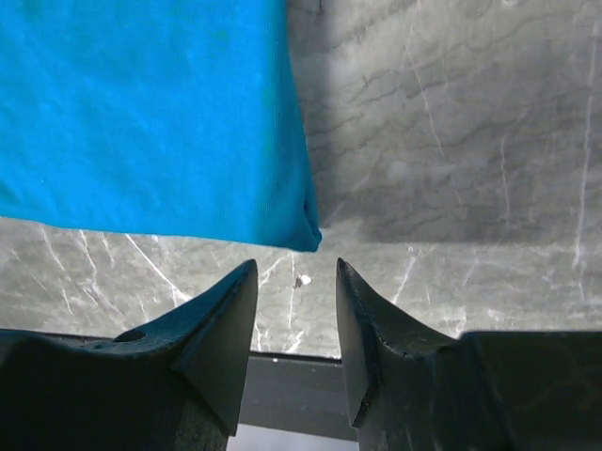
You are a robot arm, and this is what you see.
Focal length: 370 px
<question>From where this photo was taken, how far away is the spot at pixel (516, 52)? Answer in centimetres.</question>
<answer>Around 10.0 centimetres.</answer>
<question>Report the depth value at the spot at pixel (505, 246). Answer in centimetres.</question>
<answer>Around 14.3 centimetres.</answer>
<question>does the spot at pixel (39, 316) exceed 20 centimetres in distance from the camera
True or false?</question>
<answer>True.</answer>
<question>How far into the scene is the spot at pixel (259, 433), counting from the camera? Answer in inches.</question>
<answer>Around 13.7 inches.</answer>
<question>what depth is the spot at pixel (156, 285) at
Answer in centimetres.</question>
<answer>Around 22.8 centimetres.</answer>
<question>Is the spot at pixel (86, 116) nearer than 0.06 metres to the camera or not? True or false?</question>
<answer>False.</answer>
